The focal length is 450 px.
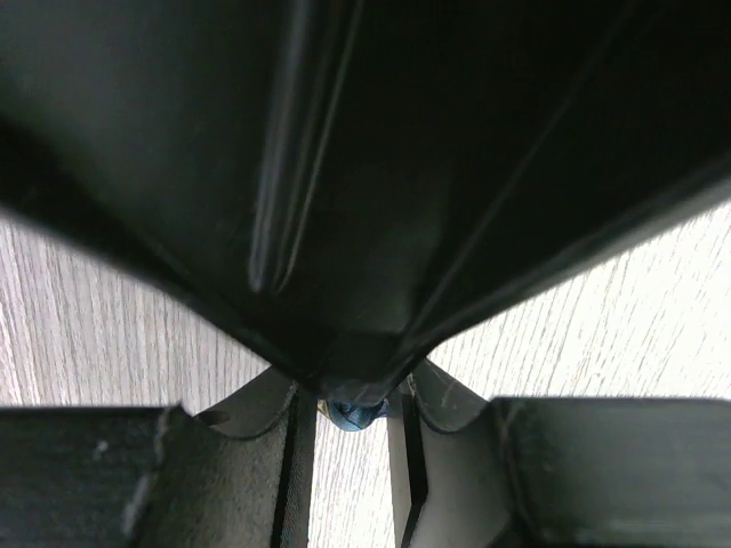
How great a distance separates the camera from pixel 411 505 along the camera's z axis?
7.9 cm

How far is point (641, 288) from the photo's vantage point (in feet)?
0.508

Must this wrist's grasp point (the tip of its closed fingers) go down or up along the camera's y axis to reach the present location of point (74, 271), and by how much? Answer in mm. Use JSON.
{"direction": "up", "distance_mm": 20}

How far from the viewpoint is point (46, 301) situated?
14.9 cm

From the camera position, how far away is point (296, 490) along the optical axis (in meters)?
0.082

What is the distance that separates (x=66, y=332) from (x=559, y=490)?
169 mm

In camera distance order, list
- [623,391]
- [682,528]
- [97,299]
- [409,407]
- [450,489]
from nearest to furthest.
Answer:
1. [682,528]
2. [450,489]
3. [409,407]
4. [97,299]
5. [623,391]

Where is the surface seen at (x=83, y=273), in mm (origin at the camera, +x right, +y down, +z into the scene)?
(-92, -1, 145)

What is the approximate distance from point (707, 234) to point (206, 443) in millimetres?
169

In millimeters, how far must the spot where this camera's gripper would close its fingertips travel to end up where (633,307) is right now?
99

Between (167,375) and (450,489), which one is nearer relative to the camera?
(450,489)

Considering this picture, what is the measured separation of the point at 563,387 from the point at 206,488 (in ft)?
0.516

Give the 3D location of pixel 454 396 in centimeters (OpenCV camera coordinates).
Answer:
(1.7, 2.3, 8.5)

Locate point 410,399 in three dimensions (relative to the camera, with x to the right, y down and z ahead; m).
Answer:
(0.009, 0.024, 0.088)

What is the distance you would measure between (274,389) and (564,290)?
10.9cm

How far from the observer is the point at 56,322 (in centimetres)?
15.2

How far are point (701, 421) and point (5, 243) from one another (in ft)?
0.581

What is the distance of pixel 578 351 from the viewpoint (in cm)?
16.4

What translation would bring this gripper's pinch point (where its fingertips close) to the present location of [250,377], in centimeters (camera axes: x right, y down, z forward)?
(-3.9, 1.9, 1.4)

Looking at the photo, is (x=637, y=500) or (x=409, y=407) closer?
(x=637, y=500)

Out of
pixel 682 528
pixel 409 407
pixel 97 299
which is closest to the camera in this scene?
pixel 682 528

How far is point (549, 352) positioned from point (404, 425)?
0.318ft

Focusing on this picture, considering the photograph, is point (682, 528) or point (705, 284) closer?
point (682, 528)

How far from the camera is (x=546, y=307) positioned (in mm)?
156

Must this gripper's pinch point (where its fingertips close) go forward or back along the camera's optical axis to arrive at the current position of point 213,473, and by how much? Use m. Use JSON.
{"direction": "back", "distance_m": 0.103}

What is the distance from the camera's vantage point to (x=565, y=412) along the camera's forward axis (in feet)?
0.111

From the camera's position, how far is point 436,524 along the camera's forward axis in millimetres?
68
